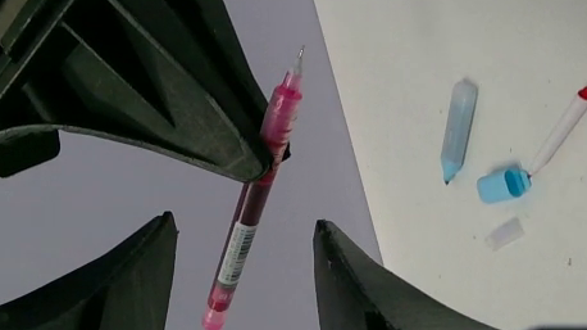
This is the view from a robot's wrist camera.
How long is the blue cap in actual size?
a. 24mm
b. 41mm
c. 71mm
d. 123mm
=> b
So which is further, the blue cap or the pen seen at (280, 120)?
a. the pen
b. the blue cap
=> b
Before I do anything, I need to know how wide the blue cap is.
a. 41mm
b. 24mm
c. 8mm
d. 14mm
=> b
Report the point-to-point distance between the blue cap seen at (501, 185) and the pen seen at (280, 120).
a. 510mm
b. 301mm
c. 866mm
d. 1468mm
=> b
